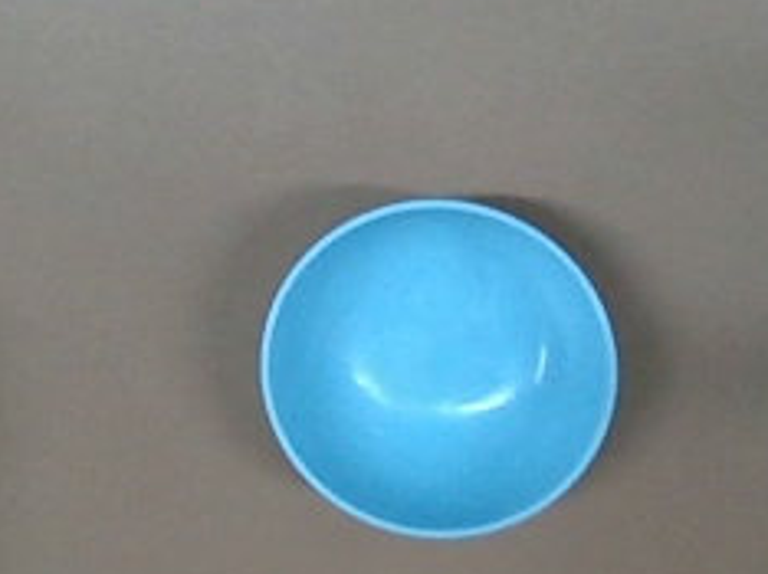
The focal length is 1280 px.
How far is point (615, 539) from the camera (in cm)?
55.8
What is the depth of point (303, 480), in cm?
56.4
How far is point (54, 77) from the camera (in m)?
0.51
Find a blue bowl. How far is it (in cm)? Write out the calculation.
Position in the image: (441, 365)
Opposite edges: (264, 369), (615, 369)
Apparent size = 615 - 264 = 351 px
Actual size ≈ 13.8 cm
Distance = focal length · actual size / apparent size = 1280 · 13.8 / 351 = 50.3 cm
